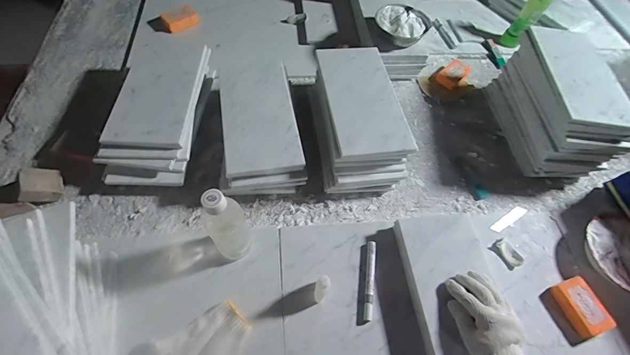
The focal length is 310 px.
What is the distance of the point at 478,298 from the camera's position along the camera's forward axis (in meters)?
0.498

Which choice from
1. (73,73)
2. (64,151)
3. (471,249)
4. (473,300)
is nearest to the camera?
(473,300)

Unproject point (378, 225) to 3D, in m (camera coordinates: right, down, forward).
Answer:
(0.132, 0.101, 0.642)

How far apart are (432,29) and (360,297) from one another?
89.6 centimetres

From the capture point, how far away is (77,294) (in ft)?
1.469

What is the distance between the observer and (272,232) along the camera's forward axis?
24.18 inches

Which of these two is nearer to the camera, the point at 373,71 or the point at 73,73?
the point at 373,71

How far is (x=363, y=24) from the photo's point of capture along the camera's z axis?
35.45 inches

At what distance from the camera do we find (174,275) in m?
0.563

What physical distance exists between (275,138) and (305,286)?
0.945 feet

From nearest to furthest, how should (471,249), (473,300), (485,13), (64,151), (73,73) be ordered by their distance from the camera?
(473,300), (471,249), (64,151), (73,73), (485,13)

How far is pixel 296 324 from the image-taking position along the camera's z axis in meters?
0.531

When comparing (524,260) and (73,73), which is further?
(73,73)

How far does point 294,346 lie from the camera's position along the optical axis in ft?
1.695

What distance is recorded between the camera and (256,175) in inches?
23.34

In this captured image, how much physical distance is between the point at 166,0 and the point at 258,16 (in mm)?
313

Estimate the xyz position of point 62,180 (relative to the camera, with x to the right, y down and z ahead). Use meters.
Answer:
(-0.512, 0.007, 0.623)

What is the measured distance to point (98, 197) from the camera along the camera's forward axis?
0.634 meters

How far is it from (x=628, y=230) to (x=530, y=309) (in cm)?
27.4

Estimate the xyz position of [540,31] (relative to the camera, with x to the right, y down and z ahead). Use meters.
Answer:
(0.526, -0.340, 0.717)

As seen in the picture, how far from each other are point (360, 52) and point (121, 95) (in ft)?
1.758

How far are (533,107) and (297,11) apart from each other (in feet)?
2.449
